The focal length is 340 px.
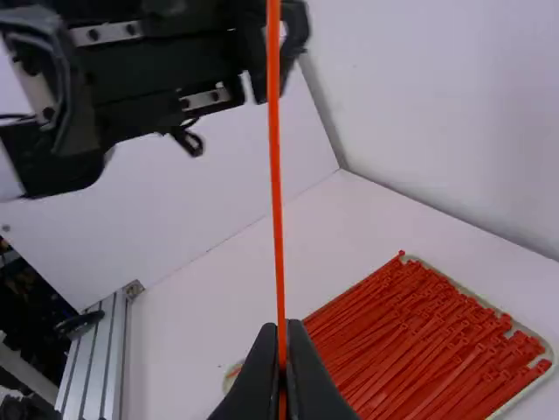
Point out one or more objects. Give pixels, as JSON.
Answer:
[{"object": "tie", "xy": [275, 175]}]

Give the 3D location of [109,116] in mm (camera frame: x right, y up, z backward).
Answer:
(-92, 52, -183)

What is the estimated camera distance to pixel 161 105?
195 mm

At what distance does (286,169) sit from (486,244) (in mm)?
508

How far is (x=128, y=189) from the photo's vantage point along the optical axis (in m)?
0.776

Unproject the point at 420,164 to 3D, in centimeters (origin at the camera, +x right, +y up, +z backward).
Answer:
(27.6, 9.7, -67.5)

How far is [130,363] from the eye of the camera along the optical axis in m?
0.660

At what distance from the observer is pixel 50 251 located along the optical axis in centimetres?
76.0

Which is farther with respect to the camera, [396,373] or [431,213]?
[431,213]

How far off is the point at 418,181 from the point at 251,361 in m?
0.709

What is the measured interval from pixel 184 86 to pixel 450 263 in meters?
0.494

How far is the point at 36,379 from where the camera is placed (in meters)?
1.004

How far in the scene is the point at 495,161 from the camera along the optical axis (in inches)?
19.94

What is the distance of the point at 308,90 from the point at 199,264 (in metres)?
0.516

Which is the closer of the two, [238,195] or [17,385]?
[238,195]

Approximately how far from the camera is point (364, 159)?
2.844ft

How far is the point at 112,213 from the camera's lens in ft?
2.559

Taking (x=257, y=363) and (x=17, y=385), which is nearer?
(x=257, y=363)
